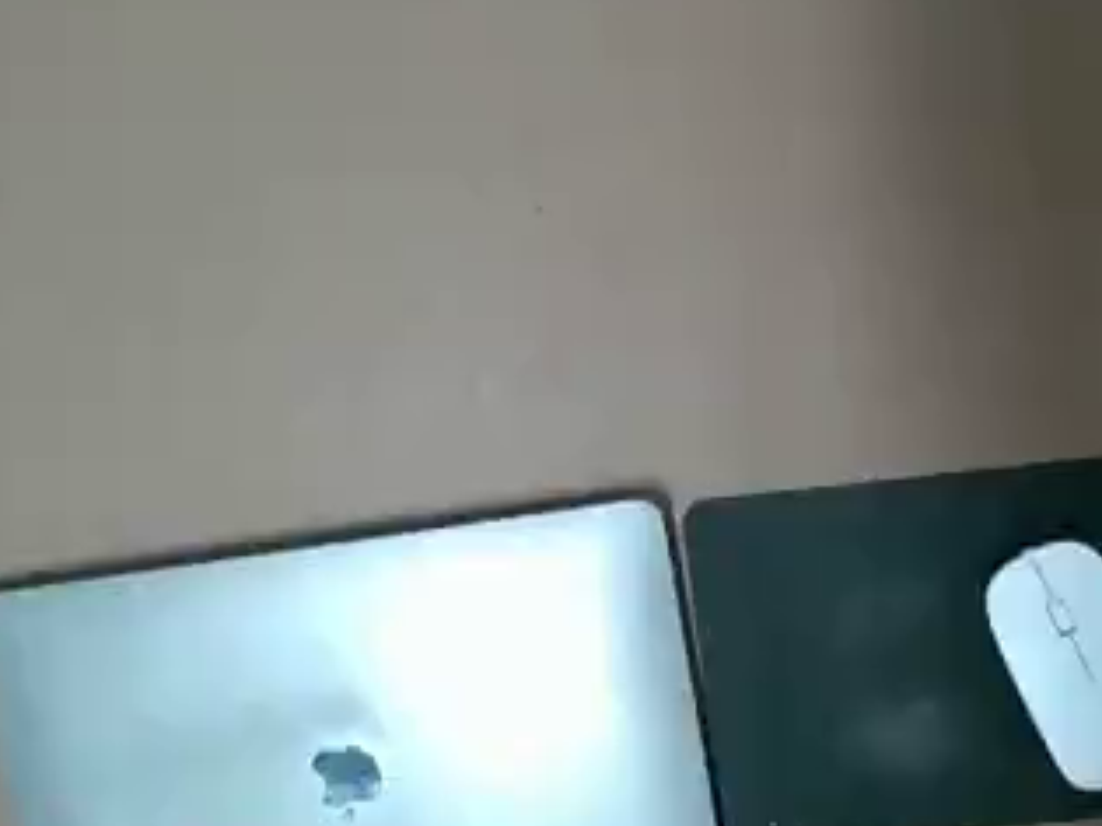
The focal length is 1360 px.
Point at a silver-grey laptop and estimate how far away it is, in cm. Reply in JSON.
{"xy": [446, 719], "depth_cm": 58.0}
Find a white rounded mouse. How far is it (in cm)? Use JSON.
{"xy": [1093, 680], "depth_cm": 56.0}
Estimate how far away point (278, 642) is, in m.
0.573
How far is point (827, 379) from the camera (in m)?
0.561
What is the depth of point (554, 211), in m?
0.548
